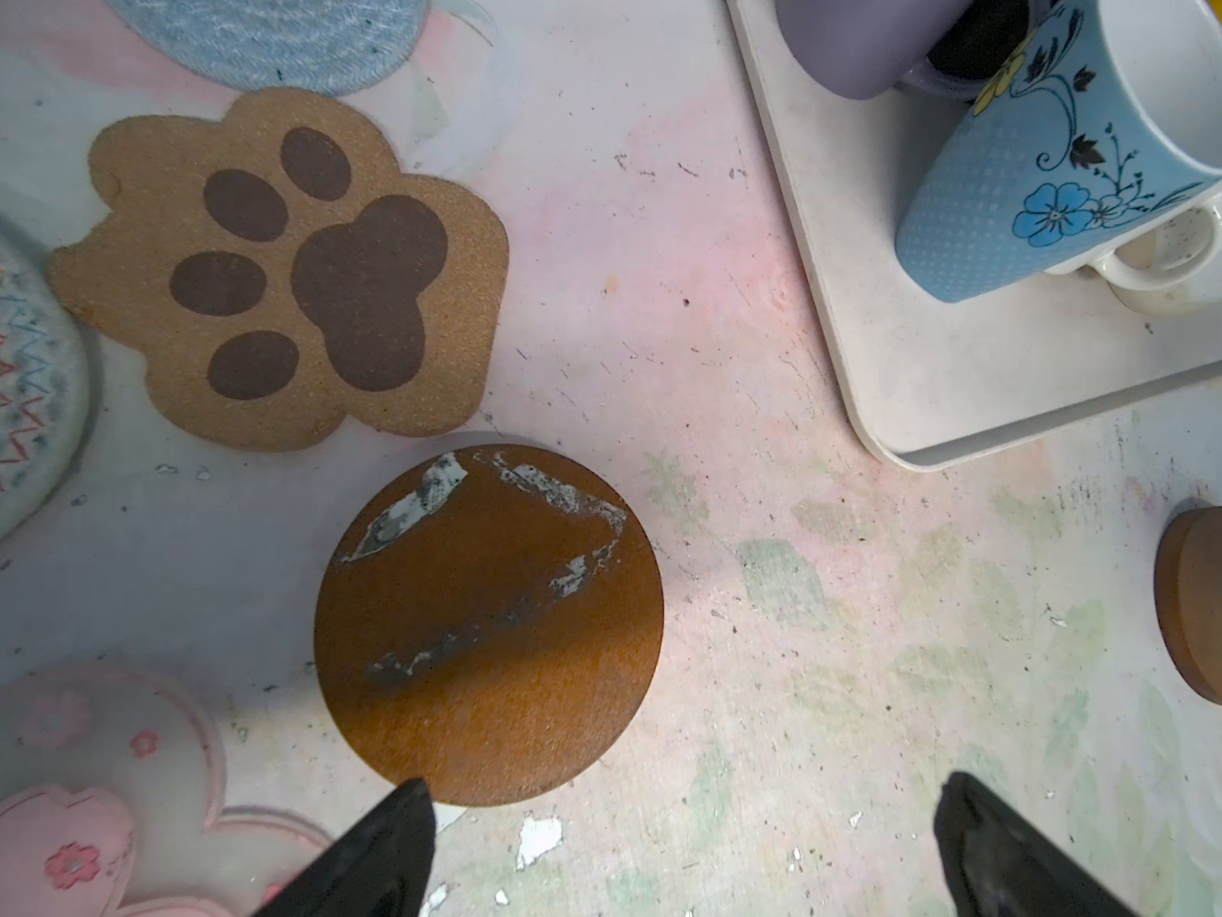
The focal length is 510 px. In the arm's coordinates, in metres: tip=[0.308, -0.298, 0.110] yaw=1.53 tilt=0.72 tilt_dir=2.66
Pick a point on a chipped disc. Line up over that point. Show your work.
Chipped disc: at (491, 587)
Going straight down, the gripper lands at: (586, 701)
Error right in the image: about -0.033 m
Error up in the image: about 0.036 m
Image right, in the arm's axes = (cos(yaw), sin(yaw)) = (cos(1.53), sin(1.53)) = (0.041, 0.999)
Image up, in the arm's axes = (-sin(yaw), cos(yaw)) = (-0.999, 0.041)
Move = error right * image right + error up * image up = -0.033 * (0.041, 0.999) + 0.036 * (-0.999, 0.041) = (-0.037, -0.031) m
Target = tip + move = (0.308, -0.298) + (-0.037, -0.031) = (0.271, -0.329) m
Length of the move = sqrt((-0.037)^2 + (-0.031)^2) = 0.048 m
Lined up to begin with (within 0.02 m)? 0.048 >= 0.02, so no
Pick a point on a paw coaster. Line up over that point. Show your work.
Paw coaster: at (298, 275)
Going straight down, the gripper lands at: (586, 701)
Error right in the image: about -0.098 m
Error up in the image: about 0.131 m
Image right, in the arm's axes = (cos(yaw), sin(yaw)) = (cos(1.53), sin(1.53)) = (0.041, 0.999)
Image up, in the arm's axes = (-sin(yaw), cos(yaw)) = (-0.999, 0.041)
Move = error right * image right + error up * image up = -0.098 * (0.041, 0.999) + 0.131 * (-0.999, 0.041) = (-0.135, -0.093) m
Target = tip + move = (0.308, -0.298) + (-0.135, -0.093) = (0.173, -0.391) m
Length of the move = sqrt((-0.135)^2 + (-0.093)^2) = 0.164 m
Lined up to begin with (within 0.02 m)? 0.164 >= 0.02, so no
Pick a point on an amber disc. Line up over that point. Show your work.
Amber disc: at (1219, 581)
Going straight down, the gripper lands at: (586, 701)
Error right in the image: about 0.380 m
Error up in the image: about 0.040 m
Image right, in the arm's axes = (cos(yaw), sin(yaw)) = (cos(1.53), sin(1.53)) = (0.041, 0.999)
Image up, in the arm's axes = (-sin(yaw), cos(yaw)) = (-0.999, 0.041)
Move = error right * image right + error up * image up = 0.380 * (0.041, 0.999) + 0.040 * (-0.999, 0.041) = (-0.024, 0.381) m
Target = tip + move = (0.308, -0.298) + (-0.024, 0.381) = (0.284, 0.083) m
Length of the move = sqrt((-0.024)^2 + 0.381^2) = 0.382 m
Lined up to begin with (within 0.02 m)? 0.382 >= 0.02, so no
